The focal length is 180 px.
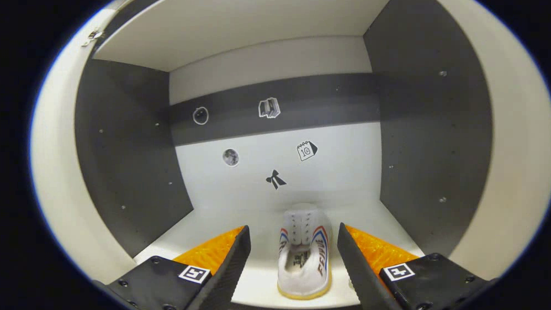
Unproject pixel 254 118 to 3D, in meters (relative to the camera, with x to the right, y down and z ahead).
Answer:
(-0.044, -0.085, 0.355)

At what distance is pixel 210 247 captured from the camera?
0.334ft

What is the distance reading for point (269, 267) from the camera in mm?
211

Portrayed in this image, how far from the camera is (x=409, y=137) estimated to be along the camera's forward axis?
0.206 metres

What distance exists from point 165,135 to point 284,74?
32.1cm

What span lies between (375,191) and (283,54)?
0.397 meters

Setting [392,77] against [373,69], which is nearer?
[392,77]

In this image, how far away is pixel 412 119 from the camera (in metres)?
0.190

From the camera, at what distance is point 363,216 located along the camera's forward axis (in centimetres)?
30.2

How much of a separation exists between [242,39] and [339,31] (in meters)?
0.206

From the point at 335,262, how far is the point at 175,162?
1.399 feet

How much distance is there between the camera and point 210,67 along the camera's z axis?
1.135ft

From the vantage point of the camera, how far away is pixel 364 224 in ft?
0.908

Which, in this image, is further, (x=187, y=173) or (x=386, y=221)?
(x=187, y=173)

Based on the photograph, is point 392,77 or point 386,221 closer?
point 392,77

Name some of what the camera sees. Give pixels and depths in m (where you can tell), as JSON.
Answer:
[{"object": "white shelf board", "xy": [204, 228], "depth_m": 0.343}, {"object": "yellowish sole", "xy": [305, 298]}]

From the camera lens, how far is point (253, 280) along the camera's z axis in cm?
18.3

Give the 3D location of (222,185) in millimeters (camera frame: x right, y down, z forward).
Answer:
(-129, 82, 403)
